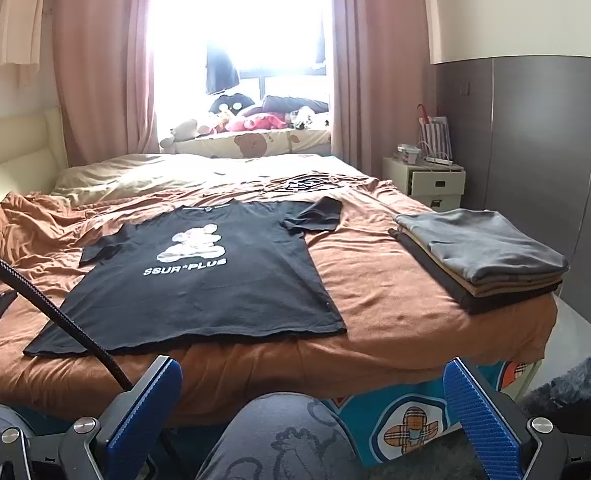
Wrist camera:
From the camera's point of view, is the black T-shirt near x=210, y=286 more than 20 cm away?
yes
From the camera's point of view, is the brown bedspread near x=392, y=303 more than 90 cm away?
no
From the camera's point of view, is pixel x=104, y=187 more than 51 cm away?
yes
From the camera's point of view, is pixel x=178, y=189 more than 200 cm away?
no
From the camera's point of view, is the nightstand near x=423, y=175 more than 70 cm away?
yes
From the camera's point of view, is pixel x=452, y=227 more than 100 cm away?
no
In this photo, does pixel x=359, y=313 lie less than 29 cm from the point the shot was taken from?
no
